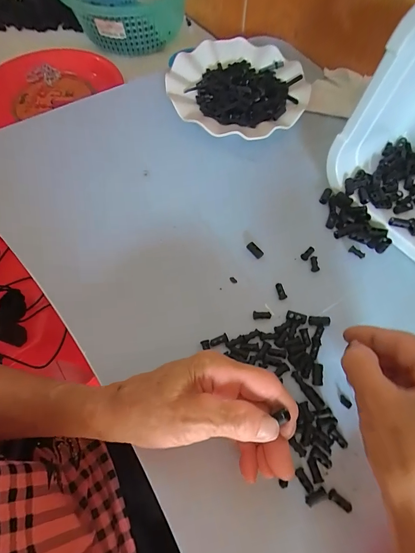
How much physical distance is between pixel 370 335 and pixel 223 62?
39.9cm

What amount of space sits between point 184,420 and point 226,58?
447 millimetres

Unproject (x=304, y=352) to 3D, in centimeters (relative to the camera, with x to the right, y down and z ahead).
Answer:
(8.5, 6.7, 27.6)

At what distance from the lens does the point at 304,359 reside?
272 millimetres

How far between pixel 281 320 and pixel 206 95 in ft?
0.962

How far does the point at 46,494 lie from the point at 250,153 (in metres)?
0.393

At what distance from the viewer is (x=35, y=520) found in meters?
0.238

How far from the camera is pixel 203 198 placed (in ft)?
1.524

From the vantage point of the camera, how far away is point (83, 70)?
1.833 ft

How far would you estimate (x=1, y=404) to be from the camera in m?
0.246

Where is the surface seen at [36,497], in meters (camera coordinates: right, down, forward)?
(-0.135, 0.175, 0.246)

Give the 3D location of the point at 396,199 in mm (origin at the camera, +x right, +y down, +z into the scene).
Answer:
(203, -83, 336)

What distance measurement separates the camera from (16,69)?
529 mm

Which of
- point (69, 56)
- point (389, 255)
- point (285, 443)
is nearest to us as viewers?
point (285, 443)

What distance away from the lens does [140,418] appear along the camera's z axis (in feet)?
0.632

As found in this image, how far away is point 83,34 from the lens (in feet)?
2.051

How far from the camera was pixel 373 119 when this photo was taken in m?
0.310

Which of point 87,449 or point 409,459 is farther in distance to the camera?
point 87,449

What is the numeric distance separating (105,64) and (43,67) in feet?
0.346

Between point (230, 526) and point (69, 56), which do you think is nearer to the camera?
point (230, 526)

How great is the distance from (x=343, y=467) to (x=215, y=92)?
41.2cm

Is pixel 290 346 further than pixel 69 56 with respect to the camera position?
No

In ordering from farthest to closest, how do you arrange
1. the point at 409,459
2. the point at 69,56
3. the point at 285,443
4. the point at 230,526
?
the point at 69,56, the point at 230,526, the point at 285,443, the point at 409,459
